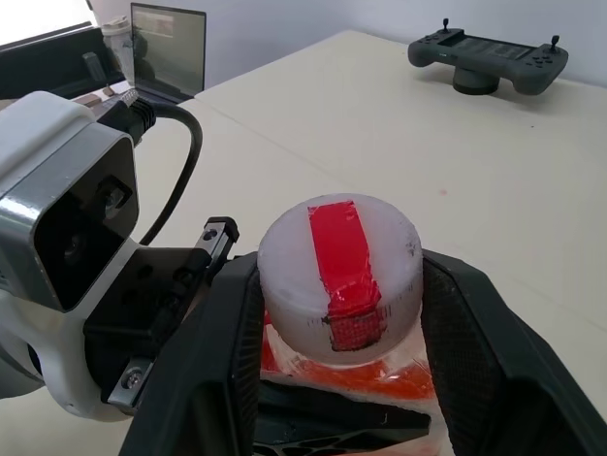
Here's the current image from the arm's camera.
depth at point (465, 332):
6.8 cm
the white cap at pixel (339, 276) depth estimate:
8.1 cm
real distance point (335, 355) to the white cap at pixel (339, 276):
1.8 cm
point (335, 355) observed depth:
8.4 cm
